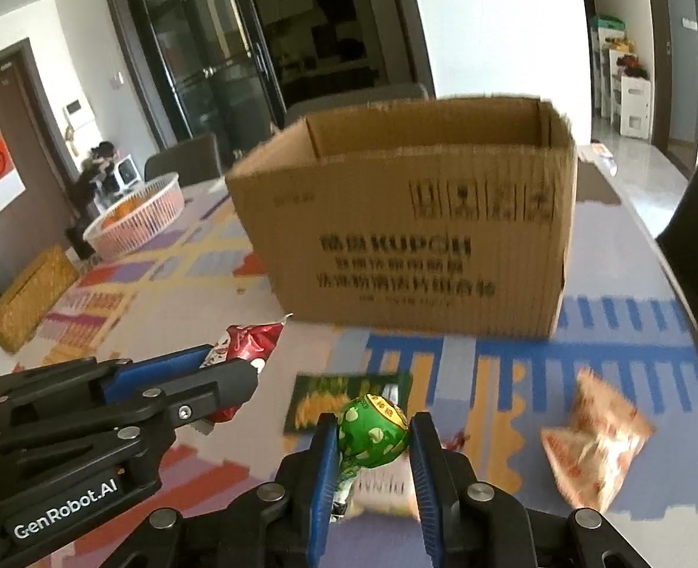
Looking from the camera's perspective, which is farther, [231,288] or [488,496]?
[231,288]

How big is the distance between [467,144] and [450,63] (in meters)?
1.109

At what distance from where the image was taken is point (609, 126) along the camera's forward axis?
2689 mm

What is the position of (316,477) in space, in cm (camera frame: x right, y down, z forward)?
(-0.8, 4.5, 7.6)

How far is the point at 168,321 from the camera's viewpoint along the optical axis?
1.320ft

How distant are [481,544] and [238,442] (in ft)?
0.752

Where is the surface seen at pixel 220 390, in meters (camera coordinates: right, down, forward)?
(-0.048, 0.038, 0.123)

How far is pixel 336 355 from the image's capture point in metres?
0.290

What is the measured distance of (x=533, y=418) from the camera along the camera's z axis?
0.657ft

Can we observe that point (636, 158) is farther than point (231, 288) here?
Yes

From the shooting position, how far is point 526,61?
3.338ft

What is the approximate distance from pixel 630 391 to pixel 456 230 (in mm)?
168

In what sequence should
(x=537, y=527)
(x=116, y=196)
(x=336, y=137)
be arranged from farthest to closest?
(x=116, y=196)
(x=336, y=137)
(x=537, y=527)

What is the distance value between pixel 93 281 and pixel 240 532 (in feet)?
2.433

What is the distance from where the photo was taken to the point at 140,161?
1.936m

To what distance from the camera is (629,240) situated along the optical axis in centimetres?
30.6

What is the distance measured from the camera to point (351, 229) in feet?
0.775

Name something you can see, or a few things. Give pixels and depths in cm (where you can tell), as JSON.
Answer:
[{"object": "white packet", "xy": [384, 486], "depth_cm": 17.0}, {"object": "orange snack bag", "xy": [593, 450], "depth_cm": 13.7}, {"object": "green cracker packet", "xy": [341, 399]}, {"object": "green lollipop", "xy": [373, 433], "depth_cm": 9.9}, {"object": "woven tray", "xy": [30, 296]}]
